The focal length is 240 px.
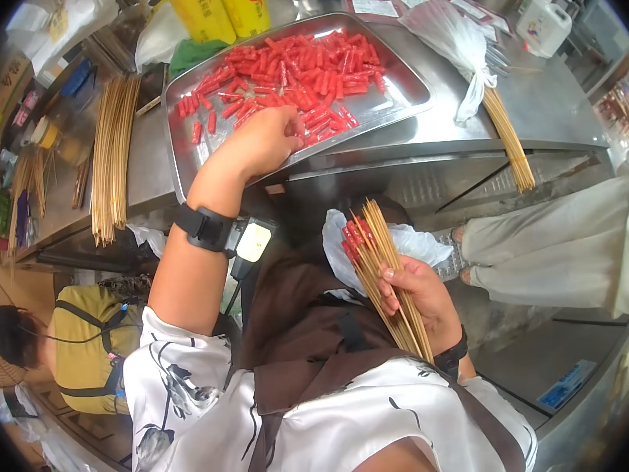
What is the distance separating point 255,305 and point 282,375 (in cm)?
23.4

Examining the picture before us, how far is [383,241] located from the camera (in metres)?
0.312

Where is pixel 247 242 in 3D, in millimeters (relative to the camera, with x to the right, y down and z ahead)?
(-67, 7, 238)

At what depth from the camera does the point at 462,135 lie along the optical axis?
0.311 meters

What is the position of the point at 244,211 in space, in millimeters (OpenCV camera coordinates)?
(-166, -58, 556)

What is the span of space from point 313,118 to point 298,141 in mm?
54

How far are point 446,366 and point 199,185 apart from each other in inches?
14.06

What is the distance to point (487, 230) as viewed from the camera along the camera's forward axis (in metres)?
0.850

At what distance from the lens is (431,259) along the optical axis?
40.8 centimetres

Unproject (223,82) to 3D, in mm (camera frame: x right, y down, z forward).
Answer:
(-167, -277, 353)

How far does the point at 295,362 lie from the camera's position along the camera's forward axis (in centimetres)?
24.8

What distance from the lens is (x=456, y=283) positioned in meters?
1.017

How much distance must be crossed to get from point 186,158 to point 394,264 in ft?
1.089

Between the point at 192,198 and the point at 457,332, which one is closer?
the point at 192,198

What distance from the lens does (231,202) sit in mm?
216

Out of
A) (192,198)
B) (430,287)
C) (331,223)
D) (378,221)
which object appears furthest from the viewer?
(331,223)

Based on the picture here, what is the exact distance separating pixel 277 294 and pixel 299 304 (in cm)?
5.0

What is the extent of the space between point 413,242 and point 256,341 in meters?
0.327

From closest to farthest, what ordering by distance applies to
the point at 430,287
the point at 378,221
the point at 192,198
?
the point at 192,198
the point at 430,287
the point at 378,221

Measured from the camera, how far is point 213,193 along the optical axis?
206 mm

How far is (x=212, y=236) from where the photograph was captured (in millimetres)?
211
